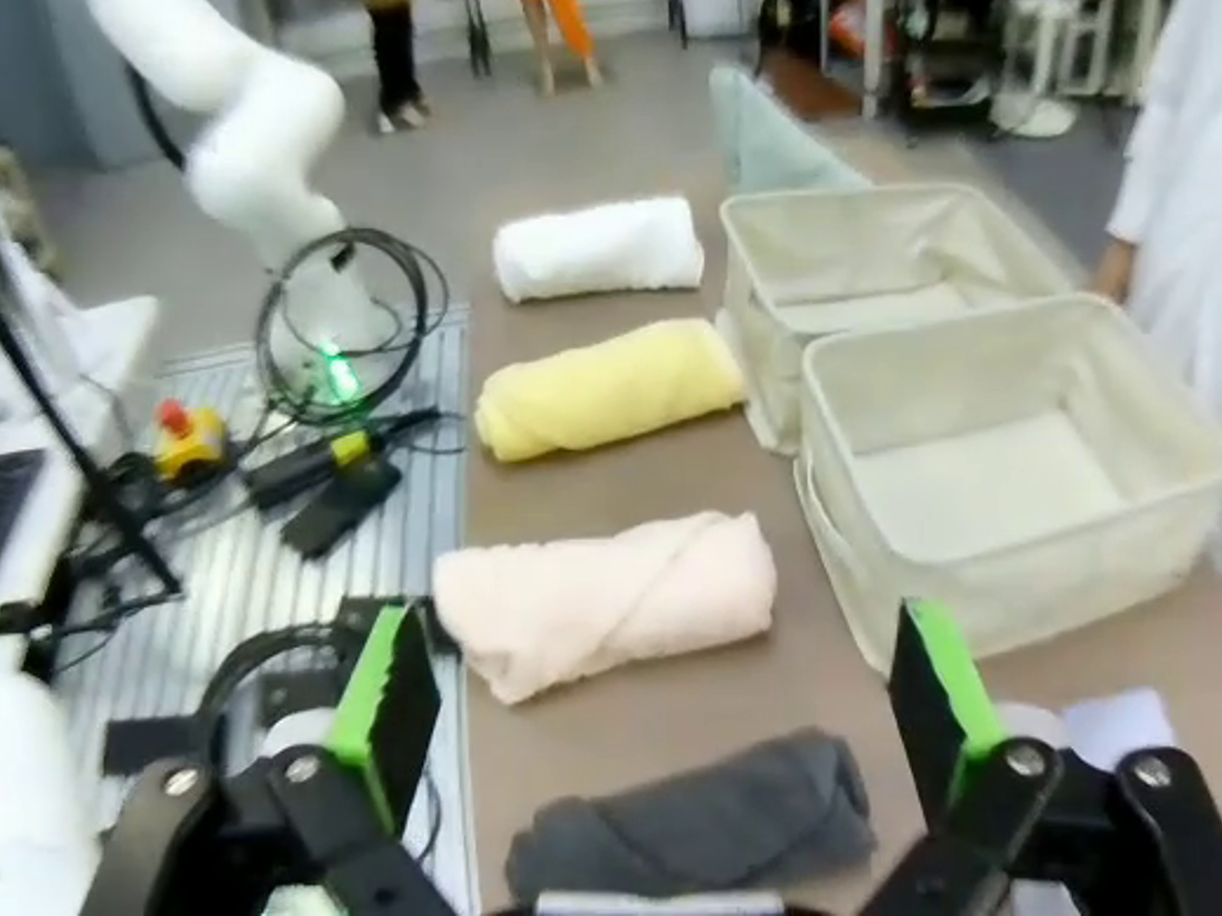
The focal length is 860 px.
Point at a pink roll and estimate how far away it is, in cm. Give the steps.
Location: (608, 596)
Endpoints: (447, 633), (776, 583)
Size in the image = √((776 − 447)² + (633 − 583)²) = 333 px
Physical size ≈ 22.6 cm
Distance from the camera = focal length × physical size ÷ size in the image = 860 × 22.6 ÷ 333 = 58.4 cm
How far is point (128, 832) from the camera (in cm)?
7.5
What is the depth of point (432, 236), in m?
2.801
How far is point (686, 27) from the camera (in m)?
4.062
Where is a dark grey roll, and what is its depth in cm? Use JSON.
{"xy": [693, 822], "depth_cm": 42.4}
